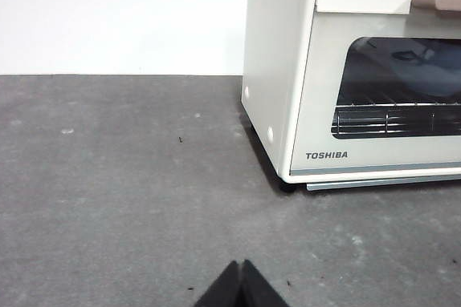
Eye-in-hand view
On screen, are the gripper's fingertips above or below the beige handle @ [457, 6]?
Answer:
In the image, the gripper's fingertips are below the beige handle @ [457, 6].
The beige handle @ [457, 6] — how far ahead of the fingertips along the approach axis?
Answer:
About 176 mm.
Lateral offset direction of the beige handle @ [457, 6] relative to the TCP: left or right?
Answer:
Should be right.
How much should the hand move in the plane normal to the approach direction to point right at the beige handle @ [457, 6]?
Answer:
Shift 149 mm to the right and 97 mm up.
